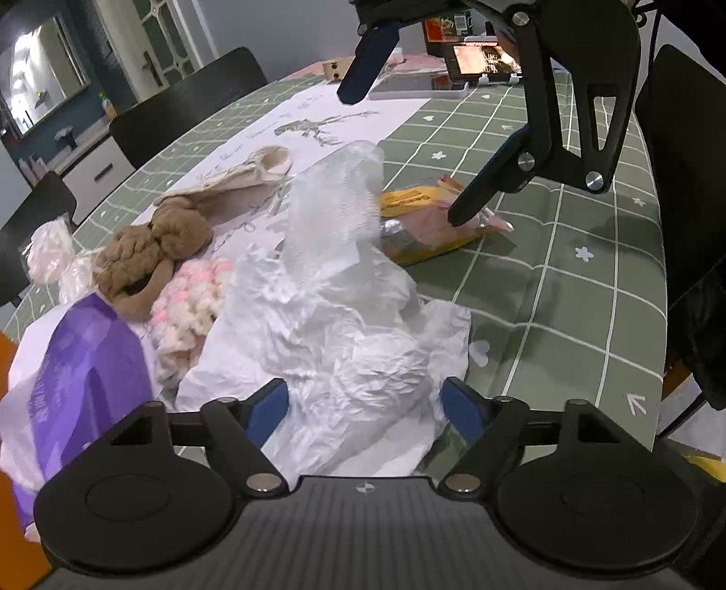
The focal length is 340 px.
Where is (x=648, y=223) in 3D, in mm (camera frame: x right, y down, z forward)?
(228, -65, 201)

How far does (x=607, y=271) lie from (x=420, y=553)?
215 millimetres

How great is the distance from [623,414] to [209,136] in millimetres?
666

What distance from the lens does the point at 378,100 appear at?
1.457 ft

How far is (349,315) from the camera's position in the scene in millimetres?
145

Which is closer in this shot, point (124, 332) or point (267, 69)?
point (124, 332)

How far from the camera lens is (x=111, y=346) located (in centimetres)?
16.2

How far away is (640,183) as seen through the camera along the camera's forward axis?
9.09 inches

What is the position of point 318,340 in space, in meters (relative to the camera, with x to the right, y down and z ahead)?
(-0.021, 0.016, 0.144)

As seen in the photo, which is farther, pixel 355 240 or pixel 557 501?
pixel 355 240

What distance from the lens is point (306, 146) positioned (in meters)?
0.37

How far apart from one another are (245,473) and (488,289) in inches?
6.71

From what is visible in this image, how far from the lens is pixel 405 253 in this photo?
0.21 m

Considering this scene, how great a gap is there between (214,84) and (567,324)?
2.787ft

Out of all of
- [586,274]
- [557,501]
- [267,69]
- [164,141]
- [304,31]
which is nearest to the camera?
[557,501]

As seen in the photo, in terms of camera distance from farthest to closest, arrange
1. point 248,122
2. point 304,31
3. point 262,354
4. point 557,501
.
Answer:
1. point 304,31
2. point 248,122
3. point 262,354
4. point 557,501

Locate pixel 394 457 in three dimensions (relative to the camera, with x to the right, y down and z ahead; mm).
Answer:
(11, 62, 127)

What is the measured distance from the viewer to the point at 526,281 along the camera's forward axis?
19.3 centimetres

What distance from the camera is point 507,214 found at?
231 mm

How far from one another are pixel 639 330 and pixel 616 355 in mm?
27

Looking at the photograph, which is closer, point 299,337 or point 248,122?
point 299,337

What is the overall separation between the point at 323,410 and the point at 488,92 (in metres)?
0.48

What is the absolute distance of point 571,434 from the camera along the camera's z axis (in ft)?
0.23
